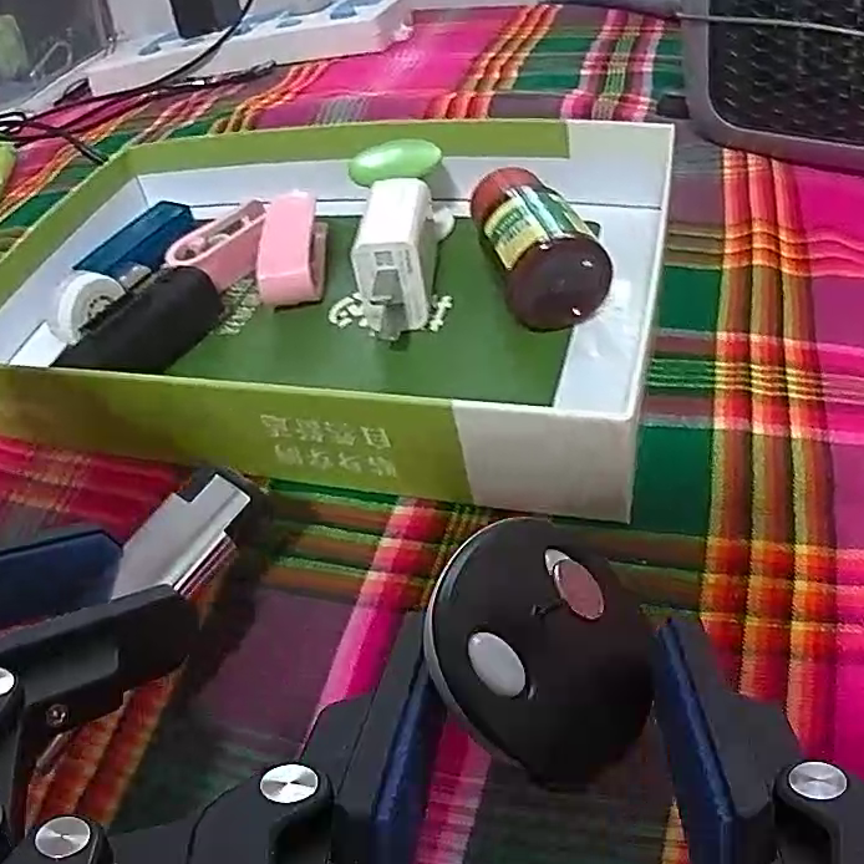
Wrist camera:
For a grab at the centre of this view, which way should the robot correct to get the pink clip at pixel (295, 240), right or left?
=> Left
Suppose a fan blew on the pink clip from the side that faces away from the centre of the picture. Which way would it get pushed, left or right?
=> Right
